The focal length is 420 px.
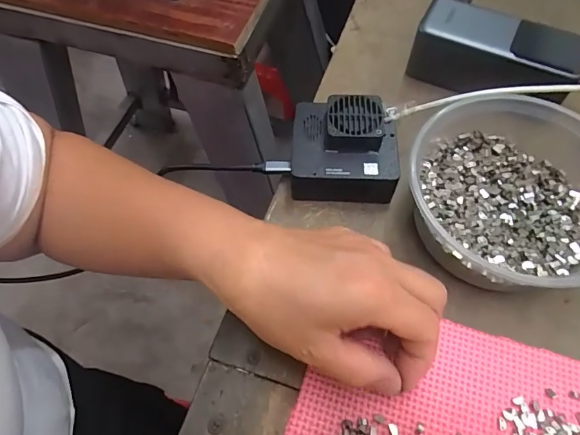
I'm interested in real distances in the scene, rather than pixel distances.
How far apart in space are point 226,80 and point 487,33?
0.297m

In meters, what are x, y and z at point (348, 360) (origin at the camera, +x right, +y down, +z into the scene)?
(0.030, 0.073, 0.215)

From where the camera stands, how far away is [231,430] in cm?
24.8

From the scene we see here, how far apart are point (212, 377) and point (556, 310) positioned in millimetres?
230

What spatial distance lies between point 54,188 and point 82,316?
78.6 cm

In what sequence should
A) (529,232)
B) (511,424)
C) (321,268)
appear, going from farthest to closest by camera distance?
(529,232) → (511,424) → (321,268)

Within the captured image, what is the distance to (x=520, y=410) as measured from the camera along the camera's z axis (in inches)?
9.25

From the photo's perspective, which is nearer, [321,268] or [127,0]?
[321,268]

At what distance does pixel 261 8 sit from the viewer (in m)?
0.500

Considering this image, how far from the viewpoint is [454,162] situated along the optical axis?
0.975ft

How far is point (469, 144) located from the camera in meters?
0.306

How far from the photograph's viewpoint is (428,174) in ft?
0.954

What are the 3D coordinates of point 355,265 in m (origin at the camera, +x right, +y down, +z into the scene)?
(0.033, 0.024, 0.210)

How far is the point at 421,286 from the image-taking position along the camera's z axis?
218mm

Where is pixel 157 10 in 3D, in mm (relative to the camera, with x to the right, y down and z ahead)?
(-158, -246, 500)

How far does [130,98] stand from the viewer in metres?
1.110

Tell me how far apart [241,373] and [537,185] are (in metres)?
0.243

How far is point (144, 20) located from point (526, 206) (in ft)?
1.447

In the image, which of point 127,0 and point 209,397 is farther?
point 127,0

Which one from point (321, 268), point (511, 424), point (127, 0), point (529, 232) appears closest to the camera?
point (321, 268)

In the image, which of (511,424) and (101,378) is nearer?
(511,424)

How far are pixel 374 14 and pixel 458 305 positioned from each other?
31.2 centimetres

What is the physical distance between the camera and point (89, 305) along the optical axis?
0.985 meters
